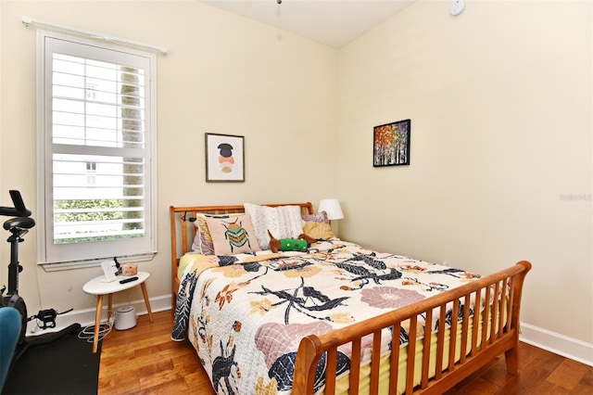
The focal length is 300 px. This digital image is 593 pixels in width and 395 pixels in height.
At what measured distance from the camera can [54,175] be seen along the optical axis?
2377 millimetres

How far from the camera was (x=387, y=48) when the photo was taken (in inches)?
129

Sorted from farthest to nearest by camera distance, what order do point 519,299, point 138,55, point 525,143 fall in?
point 138,55 → point 525,143 → point 519,299

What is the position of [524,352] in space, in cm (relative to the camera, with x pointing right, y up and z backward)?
(163, -111, -215)

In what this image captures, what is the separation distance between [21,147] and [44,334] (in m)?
1.44

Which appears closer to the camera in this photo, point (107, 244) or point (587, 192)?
point (587, 192)

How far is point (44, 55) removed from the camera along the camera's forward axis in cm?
233

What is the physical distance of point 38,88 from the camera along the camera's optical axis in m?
2.32

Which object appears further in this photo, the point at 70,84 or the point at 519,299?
the point at 70,84

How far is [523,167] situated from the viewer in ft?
7.49

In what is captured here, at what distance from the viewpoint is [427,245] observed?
2932 millimetres

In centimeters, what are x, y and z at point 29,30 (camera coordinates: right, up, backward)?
(-205, 128, -231)

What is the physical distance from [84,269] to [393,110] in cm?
329

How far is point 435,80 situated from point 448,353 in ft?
7.75

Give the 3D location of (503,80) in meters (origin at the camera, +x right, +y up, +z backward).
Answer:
(1.63, 0.92, -2.37)

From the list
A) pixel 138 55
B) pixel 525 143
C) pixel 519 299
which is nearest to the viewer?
pixel 519 299

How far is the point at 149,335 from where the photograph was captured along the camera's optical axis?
2.39 meters

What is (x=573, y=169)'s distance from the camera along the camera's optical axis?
2059 mm

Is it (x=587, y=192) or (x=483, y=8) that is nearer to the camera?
(x=587, y=192)

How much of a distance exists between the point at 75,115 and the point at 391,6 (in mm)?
3094

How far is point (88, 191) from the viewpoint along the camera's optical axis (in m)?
2.49

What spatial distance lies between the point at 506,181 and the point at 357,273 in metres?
1.45

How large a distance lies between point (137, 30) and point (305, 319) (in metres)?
2.87
